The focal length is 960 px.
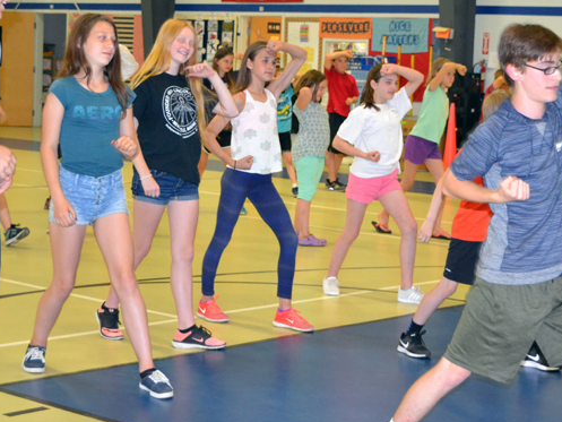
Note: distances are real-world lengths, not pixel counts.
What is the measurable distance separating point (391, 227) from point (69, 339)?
6.27 m

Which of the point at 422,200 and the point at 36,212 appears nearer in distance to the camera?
the point at 36,212

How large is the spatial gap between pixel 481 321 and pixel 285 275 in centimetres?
276

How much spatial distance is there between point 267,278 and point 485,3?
12.4m

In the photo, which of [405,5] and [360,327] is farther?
[405,5]

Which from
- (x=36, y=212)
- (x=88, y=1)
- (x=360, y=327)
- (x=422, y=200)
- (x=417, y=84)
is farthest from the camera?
(x=88, y=1)

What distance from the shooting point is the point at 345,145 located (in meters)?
7.12

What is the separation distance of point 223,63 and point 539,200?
8.10 meters

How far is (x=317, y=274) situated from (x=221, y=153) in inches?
93.1

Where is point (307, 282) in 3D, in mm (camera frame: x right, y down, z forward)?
(219, 599, 8075)

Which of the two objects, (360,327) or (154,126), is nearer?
(154,126)

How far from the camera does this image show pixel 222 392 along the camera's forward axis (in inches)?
195

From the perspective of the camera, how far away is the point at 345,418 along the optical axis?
4.61m

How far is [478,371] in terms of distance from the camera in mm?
3670

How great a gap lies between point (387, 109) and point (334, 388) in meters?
3.02

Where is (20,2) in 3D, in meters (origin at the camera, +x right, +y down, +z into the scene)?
(-6.83, -5.47, 25.48)

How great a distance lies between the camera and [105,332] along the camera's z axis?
6.04 meters

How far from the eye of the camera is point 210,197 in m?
13.5

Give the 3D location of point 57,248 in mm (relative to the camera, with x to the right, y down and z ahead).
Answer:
(-1142, 190, 4940)

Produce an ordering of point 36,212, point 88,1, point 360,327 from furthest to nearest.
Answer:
point 88,1 → point 36,212 → point 360,327

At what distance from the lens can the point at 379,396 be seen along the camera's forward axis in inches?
196

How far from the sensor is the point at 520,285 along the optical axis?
365cm

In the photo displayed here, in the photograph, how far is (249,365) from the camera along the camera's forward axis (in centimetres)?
549
